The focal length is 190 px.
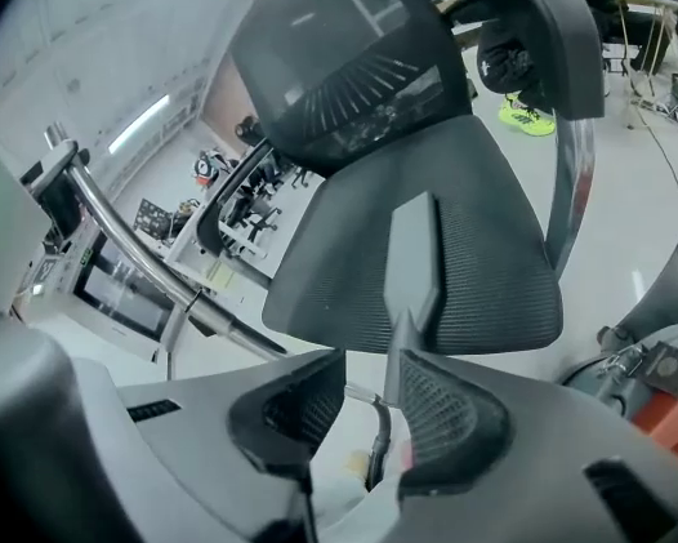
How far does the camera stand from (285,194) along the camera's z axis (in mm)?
3050

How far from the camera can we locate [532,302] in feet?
0.385

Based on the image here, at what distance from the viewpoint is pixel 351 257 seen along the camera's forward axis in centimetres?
31.2

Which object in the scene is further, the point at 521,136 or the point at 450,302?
the point at 521,136

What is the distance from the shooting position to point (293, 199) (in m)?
2.570

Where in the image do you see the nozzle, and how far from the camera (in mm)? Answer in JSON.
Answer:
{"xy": [411, 261], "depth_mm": 202}

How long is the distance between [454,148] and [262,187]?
4097 mm

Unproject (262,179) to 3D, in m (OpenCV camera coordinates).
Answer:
(-1.563, -1.781, 3.582)

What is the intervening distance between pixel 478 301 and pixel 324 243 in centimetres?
29.7

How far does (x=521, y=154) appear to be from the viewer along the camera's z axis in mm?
589

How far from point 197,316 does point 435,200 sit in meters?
0.363

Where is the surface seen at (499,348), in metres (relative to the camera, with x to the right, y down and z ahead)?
(0.131, 0.068, 0.126)

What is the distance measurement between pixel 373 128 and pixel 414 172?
0.188m

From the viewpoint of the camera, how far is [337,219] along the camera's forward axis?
0.397 meters

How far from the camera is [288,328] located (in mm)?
351

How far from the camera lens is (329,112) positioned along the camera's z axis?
0.378 metres

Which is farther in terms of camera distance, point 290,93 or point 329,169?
point 329,169

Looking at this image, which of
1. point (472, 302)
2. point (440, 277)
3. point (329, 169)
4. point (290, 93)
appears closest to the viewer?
point (472, 302)
